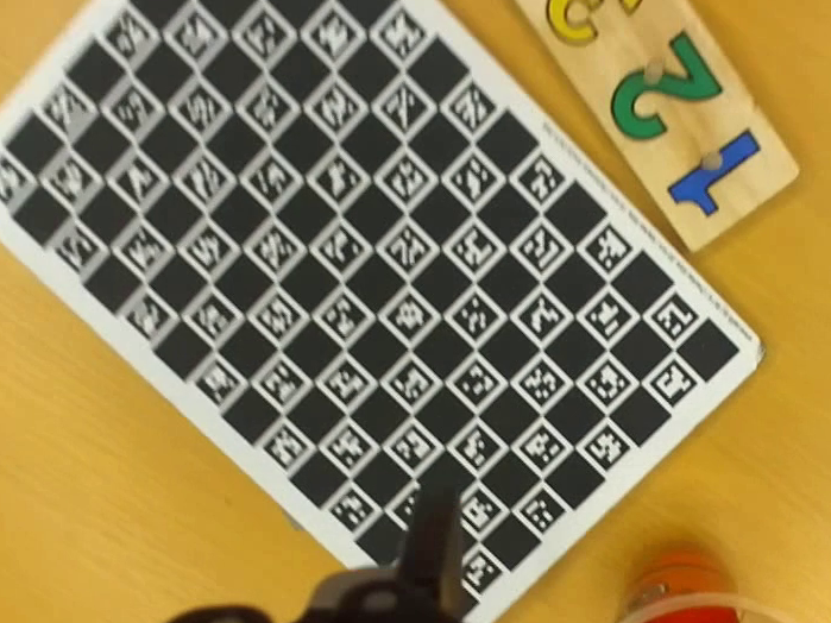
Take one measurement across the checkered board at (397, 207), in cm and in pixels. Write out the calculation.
Real size ≈ 20.0 cm
Edge pixels: (192, 421), (516, 85)
Apparent size = √((516 - 192)² + (421 - 85)²) = 467 px
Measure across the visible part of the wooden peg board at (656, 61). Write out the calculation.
Real size ≈ 5.3 cm
Edge pixels: (591, 107), (706, 27)
Apparent size = √((706 - 591)² + (107 - 27)²) = 140 px
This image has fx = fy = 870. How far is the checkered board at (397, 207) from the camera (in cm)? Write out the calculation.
Depth = focal length × real size / apparent size = 870 × 20.0 / 467 = 37.3 cm
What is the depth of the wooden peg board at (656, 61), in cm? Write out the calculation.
Depth = focal length × real size / apparent size = 870 × 5.3 / 140 = 32.9 cm
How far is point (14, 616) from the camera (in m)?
0.435
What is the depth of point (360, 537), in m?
0.387
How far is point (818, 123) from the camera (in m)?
0.353
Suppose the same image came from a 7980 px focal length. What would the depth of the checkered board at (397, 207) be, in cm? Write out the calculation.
Depth = focal length × real size / apparent size = 7980 × 20.0 / 467 = 341.8 cm
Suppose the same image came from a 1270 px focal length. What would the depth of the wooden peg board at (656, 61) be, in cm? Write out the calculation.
Depth = focal length × real size / apparent size = 1270 × 5.3 / 140 = 48.1 cm
